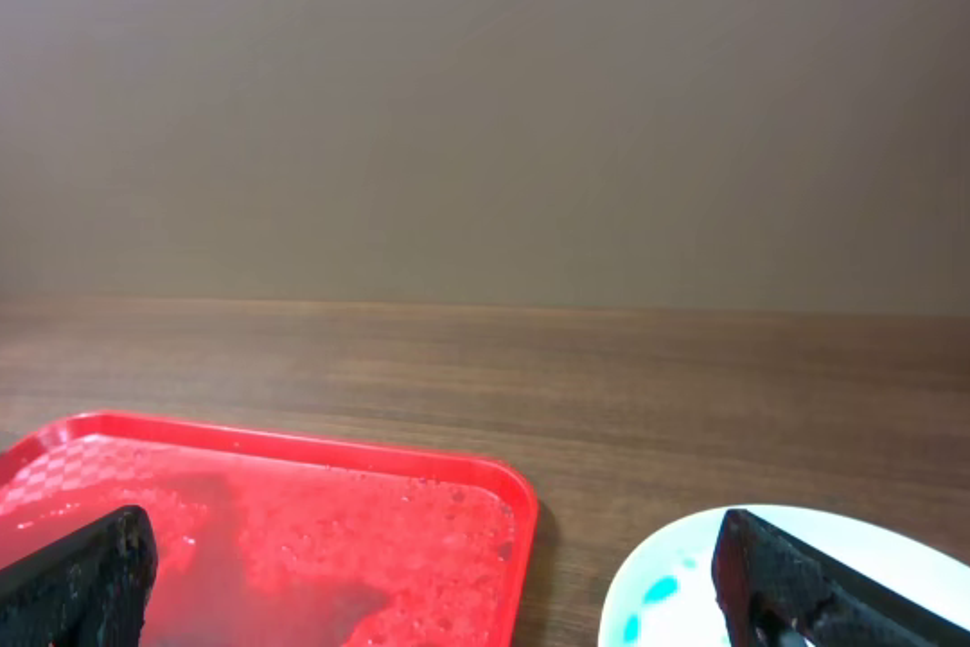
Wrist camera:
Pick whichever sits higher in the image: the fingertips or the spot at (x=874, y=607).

In the image, the fingertips appear higher than the spot at (x=874, y=607).

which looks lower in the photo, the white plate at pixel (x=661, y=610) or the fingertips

The white plate at pixel (x=661, y=610) is lower in the photo.

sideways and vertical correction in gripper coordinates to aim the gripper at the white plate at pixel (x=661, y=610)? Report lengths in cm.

Shift 10.6 centimetres right and 16.6 centimetres down.

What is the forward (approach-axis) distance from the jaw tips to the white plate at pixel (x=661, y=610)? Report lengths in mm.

Something like 121 millimetres.

